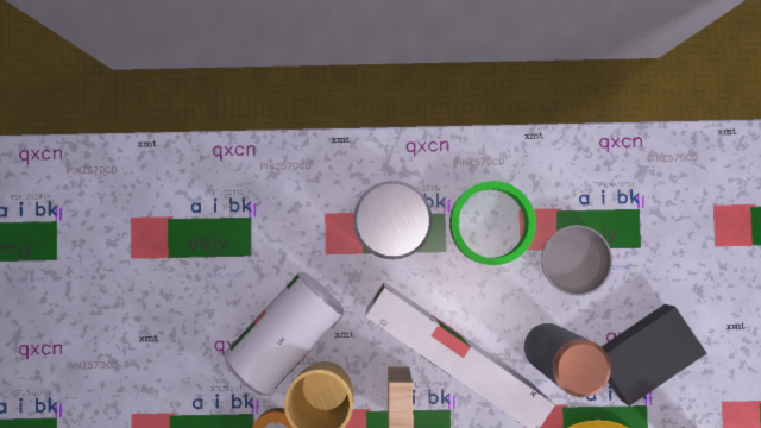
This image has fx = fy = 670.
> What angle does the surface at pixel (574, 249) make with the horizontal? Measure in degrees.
0°
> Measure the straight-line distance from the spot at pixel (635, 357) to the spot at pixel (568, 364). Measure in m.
0.15 m
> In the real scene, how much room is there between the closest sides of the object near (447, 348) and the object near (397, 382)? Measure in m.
0.03 m
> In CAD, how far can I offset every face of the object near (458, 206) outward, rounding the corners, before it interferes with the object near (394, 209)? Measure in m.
0.02 m
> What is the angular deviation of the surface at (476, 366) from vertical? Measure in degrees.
90°
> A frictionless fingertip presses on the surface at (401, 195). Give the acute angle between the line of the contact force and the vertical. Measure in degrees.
0°
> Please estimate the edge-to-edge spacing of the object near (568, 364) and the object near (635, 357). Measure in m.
0.02 m
